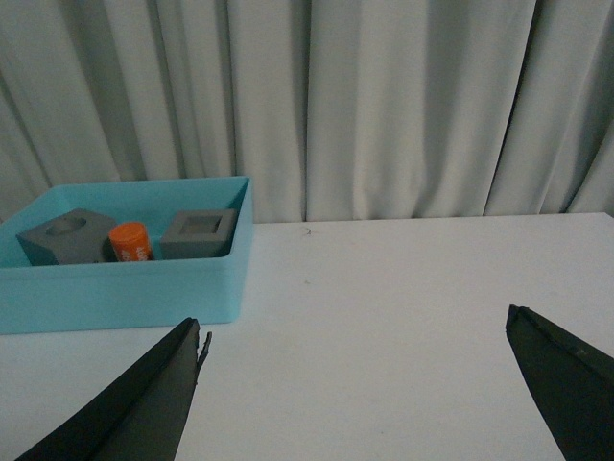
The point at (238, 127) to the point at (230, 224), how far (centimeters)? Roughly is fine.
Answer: Around 17 cm
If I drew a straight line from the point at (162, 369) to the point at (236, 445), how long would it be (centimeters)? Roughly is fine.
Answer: Around 32 cm
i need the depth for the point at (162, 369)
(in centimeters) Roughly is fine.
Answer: Around 8 cm
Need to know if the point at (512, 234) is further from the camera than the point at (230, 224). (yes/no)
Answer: Yes
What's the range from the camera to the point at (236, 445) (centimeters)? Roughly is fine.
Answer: Around 35 cm
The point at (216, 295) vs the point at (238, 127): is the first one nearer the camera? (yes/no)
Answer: Yes
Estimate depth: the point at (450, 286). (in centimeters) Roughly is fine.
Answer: Around 54 cm
